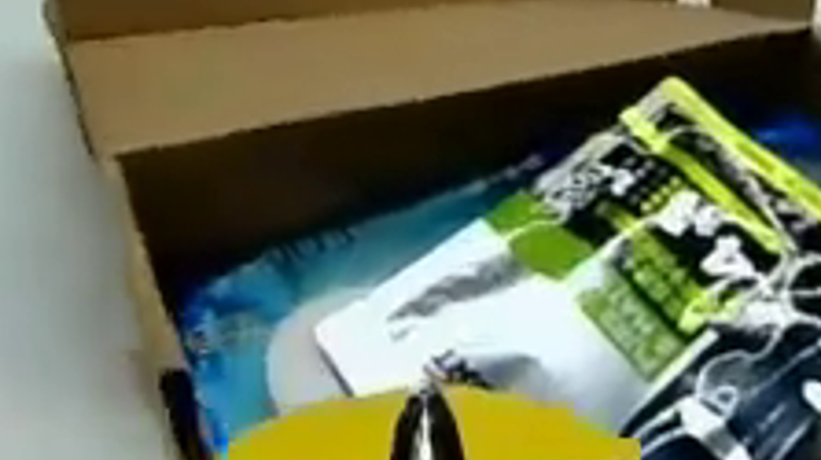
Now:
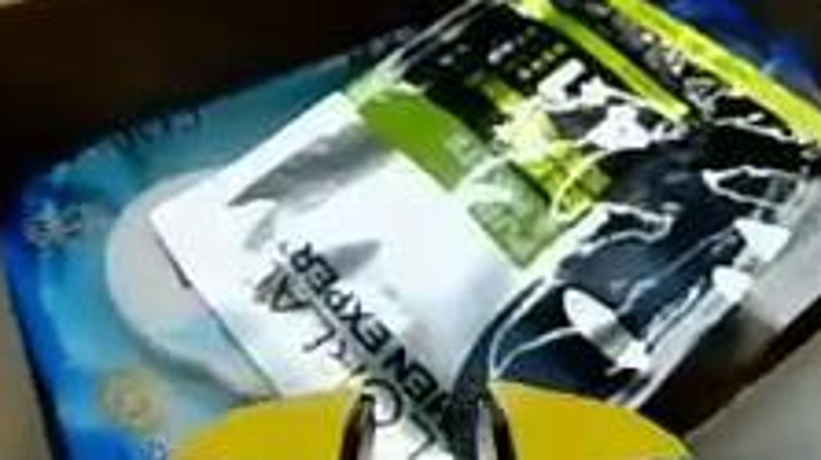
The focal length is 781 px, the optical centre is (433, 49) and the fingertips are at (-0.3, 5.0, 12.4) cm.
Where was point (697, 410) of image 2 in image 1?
out of view
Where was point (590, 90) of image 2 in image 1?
[701, 221]
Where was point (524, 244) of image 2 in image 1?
[650, 360]
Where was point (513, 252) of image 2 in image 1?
[641, 367]
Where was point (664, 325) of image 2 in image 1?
[763, 431]
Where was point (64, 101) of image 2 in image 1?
[219, 213]
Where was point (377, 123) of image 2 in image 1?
[521, 251]
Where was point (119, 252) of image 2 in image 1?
[280, 361]
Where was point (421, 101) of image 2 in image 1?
[559, 231]
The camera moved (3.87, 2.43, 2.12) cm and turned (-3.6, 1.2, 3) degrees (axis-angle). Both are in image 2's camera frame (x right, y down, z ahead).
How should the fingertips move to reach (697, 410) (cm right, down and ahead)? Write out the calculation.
In image 1: out of view, so can't triangulate
Estimated depth ~ 17.2 cm
Right of the camera ~ 6.6 cm
Down from the camera ~ 9.0 cm
Offset = (right, down, depth) - fingertips = (6.6, 9.0, 17.2) - (-0.3, 5.0, 12.4) = (6.9, 4.0, 4.8) cm
If I closed now, would that point be between the fingertips? no
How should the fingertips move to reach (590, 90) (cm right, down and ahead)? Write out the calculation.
In image 1: (701, 221)
Lens distortion: too large to triangulate
Estimated depth ~ 21.8 cm
Right of the camera = (x - centre x) * depth / focal length = (590 - 433) * 21.8 / 781 = 4.4 cm
Down from the camera = (y - centre y) * depth / focal length = (90 - 49) * 21.8 / 781 = 1.1 cm
Offset = (right, down, depth) - fingertips = (4.4, 1.1, 21.8) - (-0.3, 5.0, 12.4) = (4.7, -3.9, 9.4) cm
If I closed now, would that point be between the fingertips? no
